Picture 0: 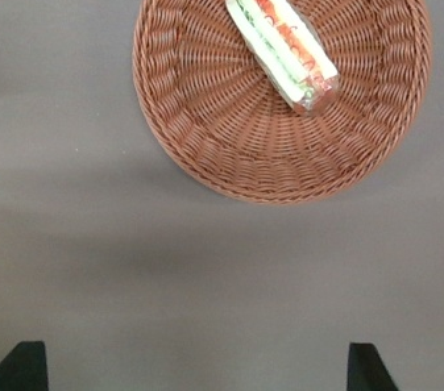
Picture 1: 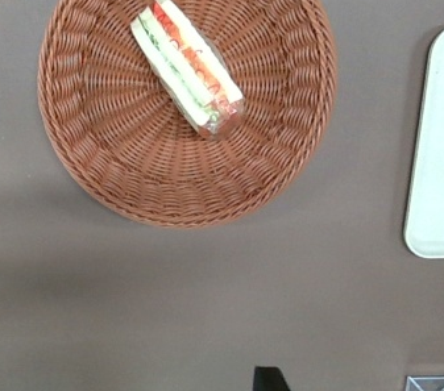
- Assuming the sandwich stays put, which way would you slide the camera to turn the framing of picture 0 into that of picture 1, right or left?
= right
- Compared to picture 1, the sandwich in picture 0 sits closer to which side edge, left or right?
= right
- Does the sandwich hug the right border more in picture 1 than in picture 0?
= no
